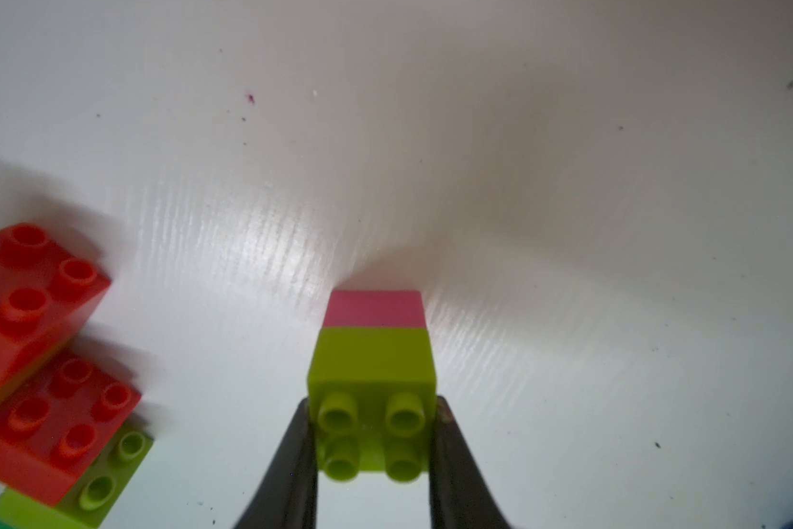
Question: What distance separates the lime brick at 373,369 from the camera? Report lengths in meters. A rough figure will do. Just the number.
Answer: 0.08

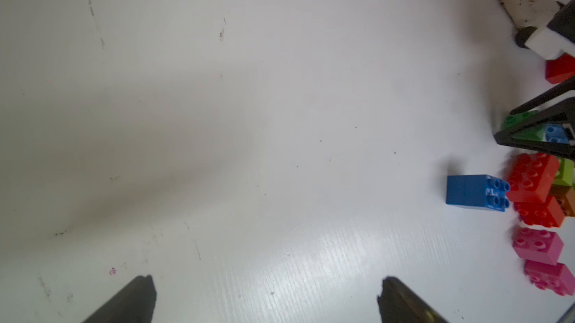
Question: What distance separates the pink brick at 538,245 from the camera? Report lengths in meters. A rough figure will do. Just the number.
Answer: 0.28

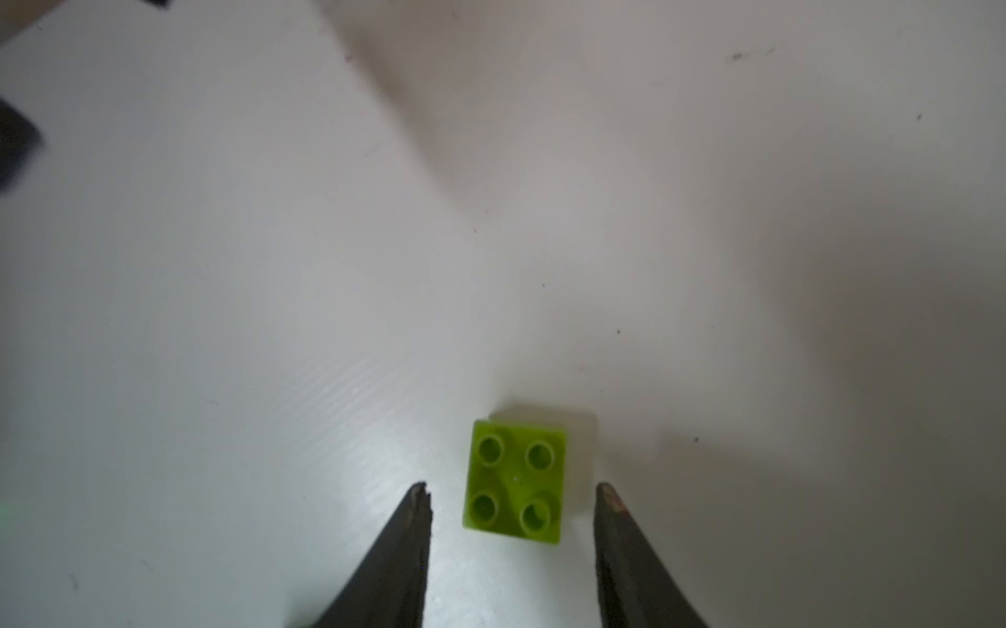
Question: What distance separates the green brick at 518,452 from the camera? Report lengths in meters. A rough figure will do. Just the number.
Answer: 0.12

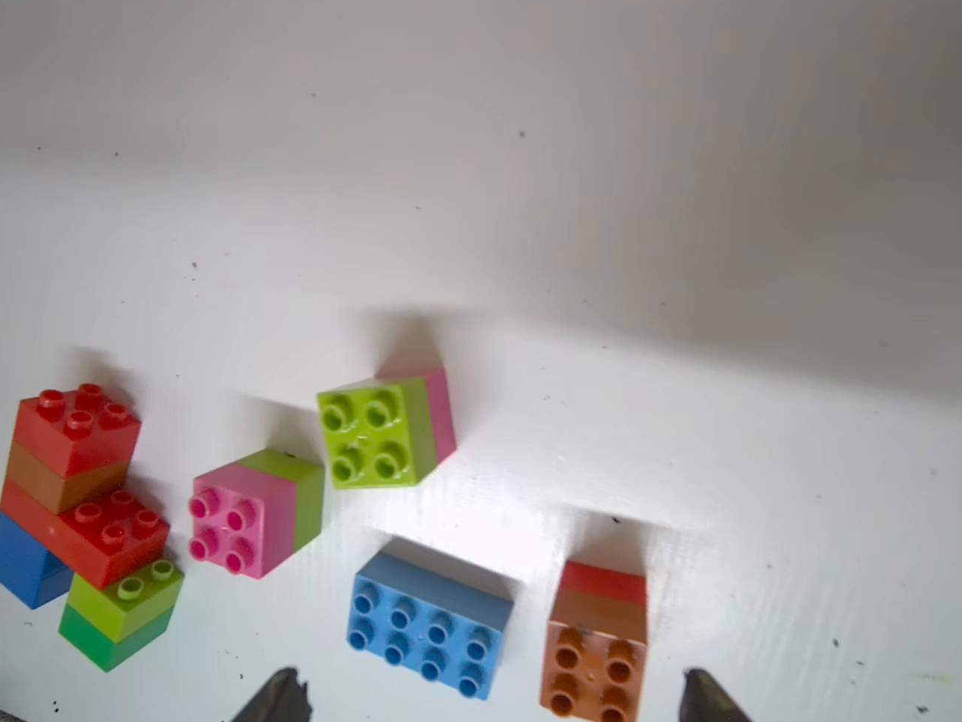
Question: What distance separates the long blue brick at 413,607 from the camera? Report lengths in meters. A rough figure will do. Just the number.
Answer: 0.19

